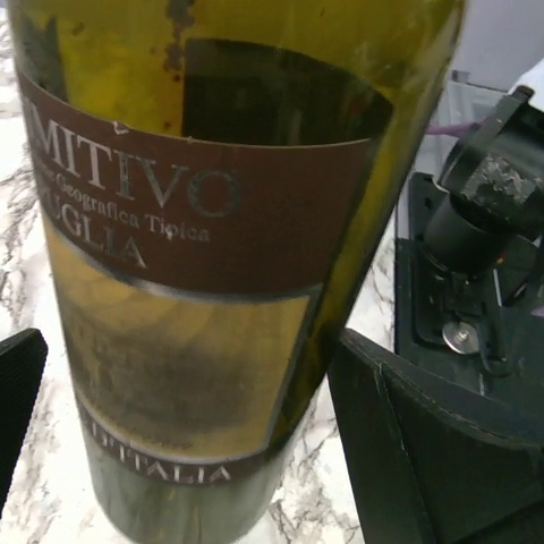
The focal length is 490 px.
To get my fingers lined up with the bottle located at <228, 113>, which way and how far do I move sideways? [centimeters] Right 1.0 cm.
Tell me the distance from the viewpoint to the bottle located at <228, 113>. [centimeters] 6.3 cm.
